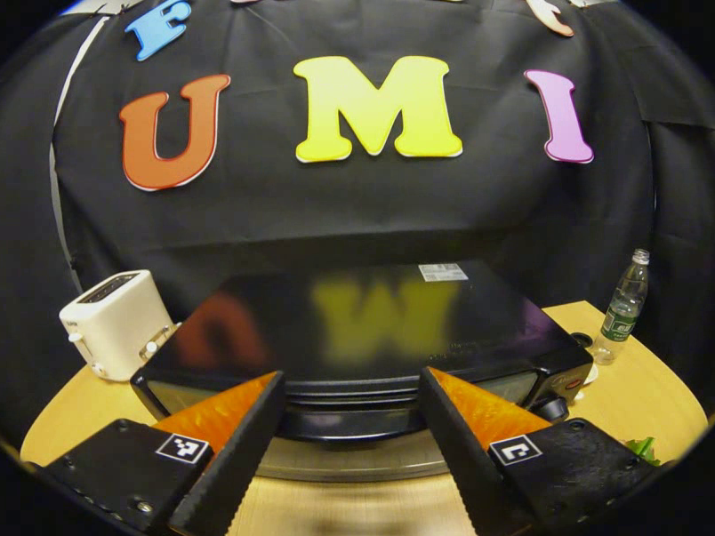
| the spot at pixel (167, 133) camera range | 44.2 cm. |
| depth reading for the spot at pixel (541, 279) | 55.4 cm. |
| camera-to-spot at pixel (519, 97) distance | 43.1 cm. |
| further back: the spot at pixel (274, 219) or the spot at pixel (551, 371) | The spot at pixel (274, 219). |
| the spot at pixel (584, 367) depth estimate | 13.3 cm. |
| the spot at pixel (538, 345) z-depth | 15.7 cm. |
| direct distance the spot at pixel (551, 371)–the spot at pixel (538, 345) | 2.7 cm. |
